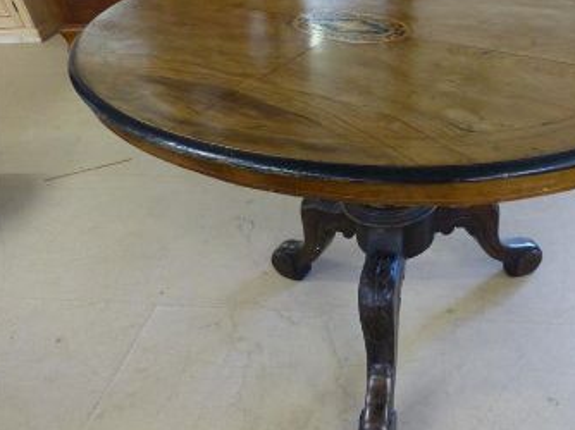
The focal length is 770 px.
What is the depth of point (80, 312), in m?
2.121
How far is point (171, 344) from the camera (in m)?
1.998
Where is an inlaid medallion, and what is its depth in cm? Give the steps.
Location: (350, 26)
Edge pixels: (293, 21), (407, 31)
Apparent size = √((407 − 293)² + (31 − 21)²) = 114 px
Real size ≈ 24.0 cm
Distance from the camera = focal length × real size ÷ apparent size = 770 × 24.0 ÷ 114 = 162.1 cm
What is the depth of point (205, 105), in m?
1.326
